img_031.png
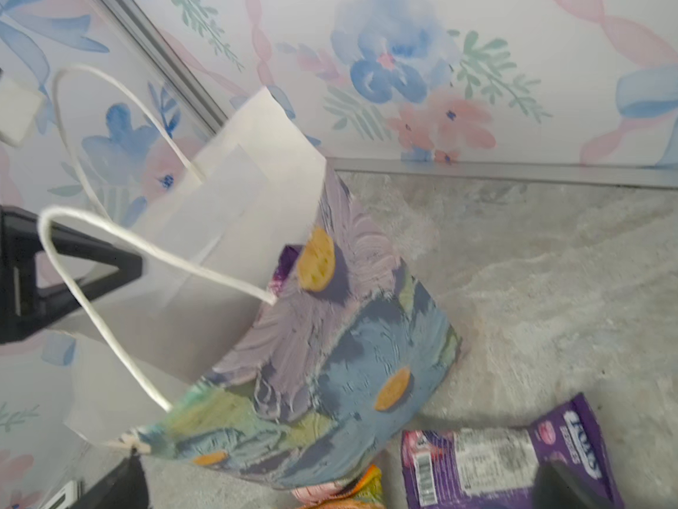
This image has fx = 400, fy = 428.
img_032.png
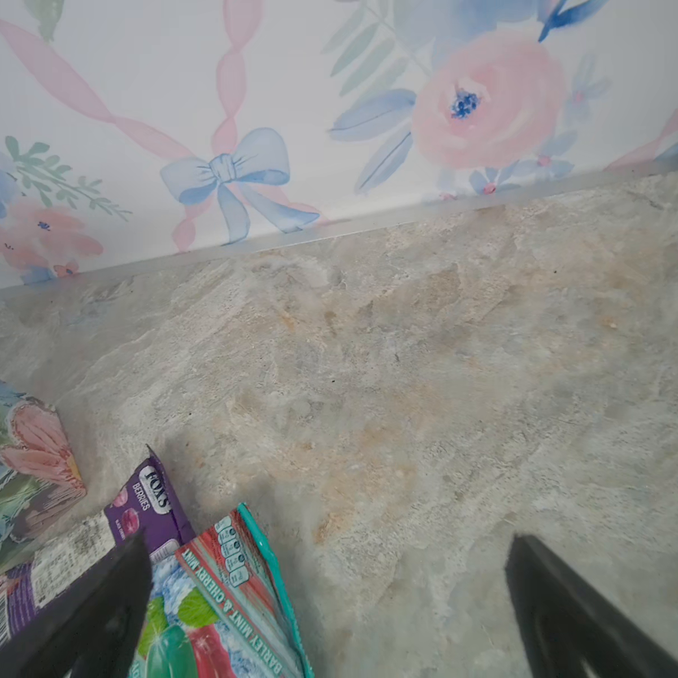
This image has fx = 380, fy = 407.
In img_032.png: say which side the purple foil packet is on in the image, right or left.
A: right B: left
B

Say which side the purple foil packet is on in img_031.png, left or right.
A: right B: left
A

